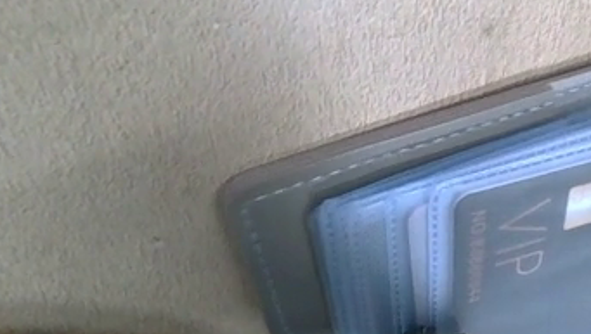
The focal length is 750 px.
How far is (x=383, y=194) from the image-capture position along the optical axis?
122mm

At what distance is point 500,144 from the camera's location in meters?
0.125

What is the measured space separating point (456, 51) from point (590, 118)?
3.0 cm

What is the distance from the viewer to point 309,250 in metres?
0.130

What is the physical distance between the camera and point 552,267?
140 mm

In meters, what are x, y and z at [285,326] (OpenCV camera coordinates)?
(-0.001, 0.029, 0.140)

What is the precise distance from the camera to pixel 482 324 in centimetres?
14.6

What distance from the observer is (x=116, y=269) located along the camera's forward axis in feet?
0.405

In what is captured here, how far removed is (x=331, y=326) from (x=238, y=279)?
0.071 feet

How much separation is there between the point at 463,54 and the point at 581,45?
0.94 inches

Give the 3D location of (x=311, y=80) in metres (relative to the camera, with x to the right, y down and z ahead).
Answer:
(0.003, -0.013, 0.113)

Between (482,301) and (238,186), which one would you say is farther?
(482,301)

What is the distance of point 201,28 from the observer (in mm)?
103

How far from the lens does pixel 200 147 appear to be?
11.4 cm

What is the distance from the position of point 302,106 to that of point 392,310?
0.046 metres

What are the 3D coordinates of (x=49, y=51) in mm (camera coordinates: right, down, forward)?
(-28, -14, 99)

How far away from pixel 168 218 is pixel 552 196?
0.211 feet

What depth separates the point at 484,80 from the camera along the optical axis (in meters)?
0.122
